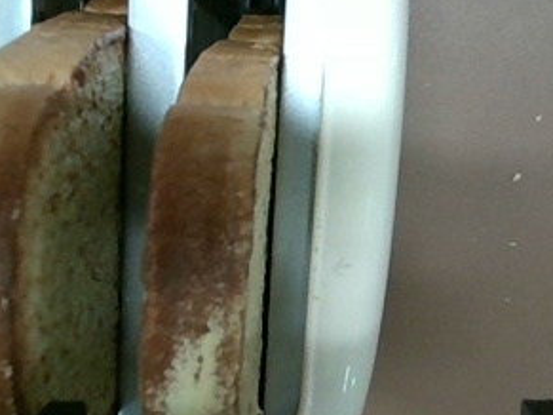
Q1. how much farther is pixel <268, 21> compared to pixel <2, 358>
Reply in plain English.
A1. 6.7 centimeters farther.

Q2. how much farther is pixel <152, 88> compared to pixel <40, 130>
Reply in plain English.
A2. 5.4 centimeters farther.

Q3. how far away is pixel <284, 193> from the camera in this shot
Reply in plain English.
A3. The camera is 19.8 centimeters from pixel <284, 193>.

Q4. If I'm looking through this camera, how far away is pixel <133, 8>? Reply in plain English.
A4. That's 19.2 centimeters.

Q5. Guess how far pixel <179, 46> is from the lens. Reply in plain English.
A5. I'd estimate 19.4 centimeters.

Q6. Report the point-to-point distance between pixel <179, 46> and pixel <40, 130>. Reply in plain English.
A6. About 6.2 centimeters.

